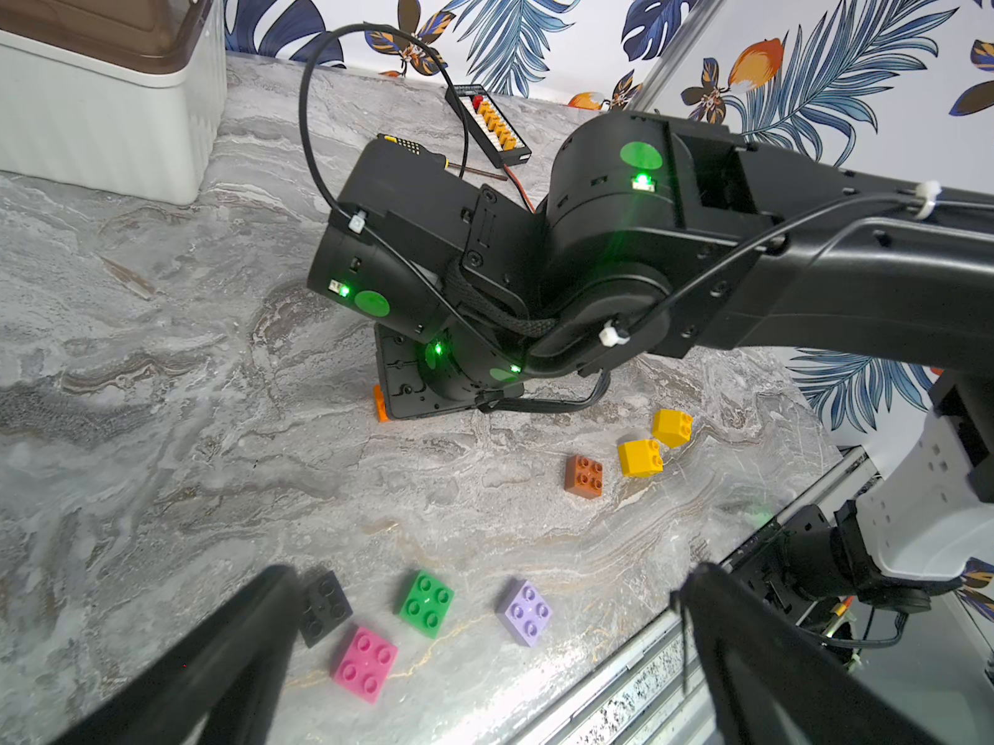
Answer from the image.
Relative to the gripper, how far over to the left or right is the pink brick at pixel (364, 663) in m? Just the number. Use signs: + is left. +0.088
how much up/down does the arm need to go, in the gripper's frame, to face the pink brick at pixel (364, 663) straight on
Report lengths in m. Just the number. Count down as positive. +0.213
